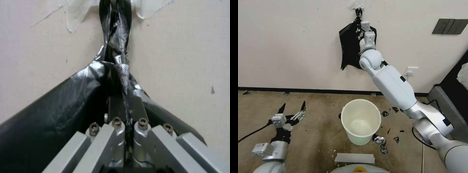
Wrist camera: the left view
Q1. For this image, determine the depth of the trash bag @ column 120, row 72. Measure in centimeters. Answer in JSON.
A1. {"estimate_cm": 12.0}

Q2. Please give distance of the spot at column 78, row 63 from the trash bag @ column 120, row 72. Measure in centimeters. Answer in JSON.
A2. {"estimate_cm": 7.7}

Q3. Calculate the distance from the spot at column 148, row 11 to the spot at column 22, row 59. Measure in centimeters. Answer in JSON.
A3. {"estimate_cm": 19.2}

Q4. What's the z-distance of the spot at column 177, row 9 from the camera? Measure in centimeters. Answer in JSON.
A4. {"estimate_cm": 14.5}

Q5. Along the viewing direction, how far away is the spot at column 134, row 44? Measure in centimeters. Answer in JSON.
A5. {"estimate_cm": 15.5}

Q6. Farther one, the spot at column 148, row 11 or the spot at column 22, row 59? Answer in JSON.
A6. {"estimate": "spot at column 22, row 59"}

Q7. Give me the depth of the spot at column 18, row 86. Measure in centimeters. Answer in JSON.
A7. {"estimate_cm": 18.2}

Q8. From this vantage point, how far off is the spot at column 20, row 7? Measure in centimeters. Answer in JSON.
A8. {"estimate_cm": 17.0}

